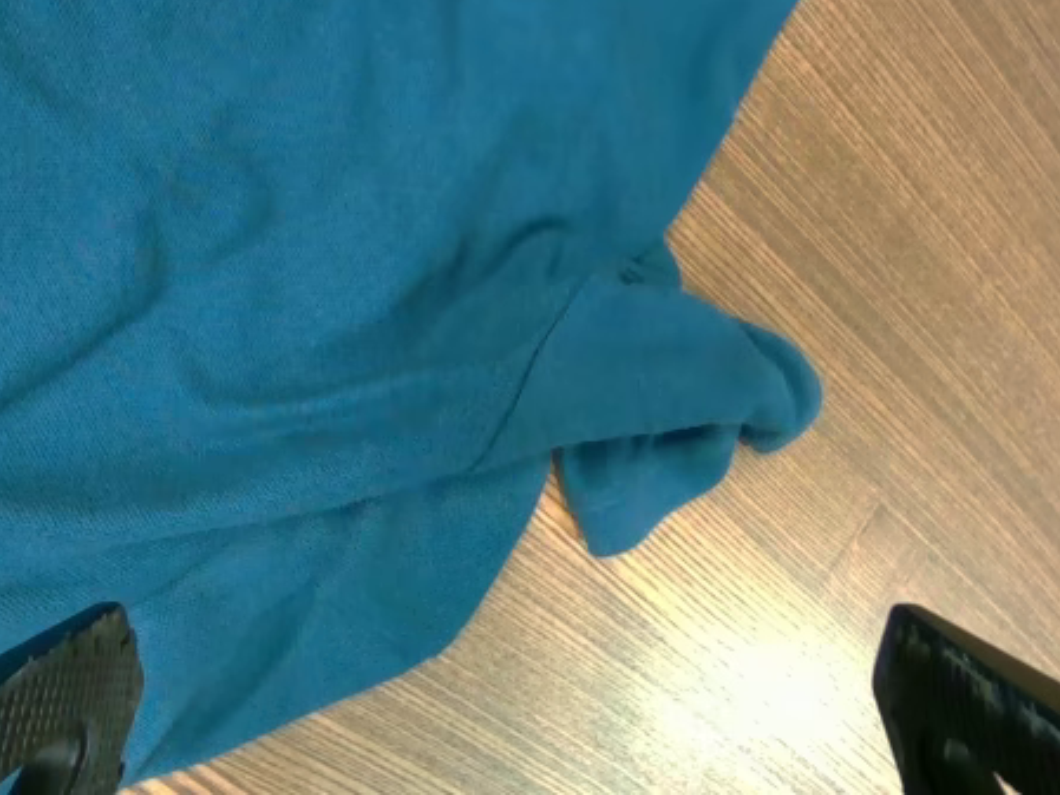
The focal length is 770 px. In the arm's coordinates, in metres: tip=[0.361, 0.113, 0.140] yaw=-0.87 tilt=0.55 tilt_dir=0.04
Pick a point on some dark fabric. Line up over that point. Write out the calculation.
Dark fabric: at (220, 279)
Going straight down, the gripper lands at: (354, 481)
Offset right in the image ≈ -0.034 m
Offset up in the image ≈ 0.055 m
Image right, in the arm's axes = (cos(yaw), sin(yaw)) = (cos(-0.87), sin(-0.87)) = (0.645, -0.764)
Image up, in the arm's axes = (-sin(yaw), cos(yaw)) = (0.764, 0.645)
Move = offset right * image right + offset up * image up = -0.034 * (0.645, -0.764) + 0.055 * (0.764, 0.645) = (0.020, 0.061) m
Goal = tip + move = (0.361, 0.113) + (0.020, 0.061) = (0.381, 0.174) m
Distance to move = sqrt(0.020^2 + 0.061^2) = 0.064 m
Already lined up (within 0.02 m)? 0.064 >= 0.02, so no
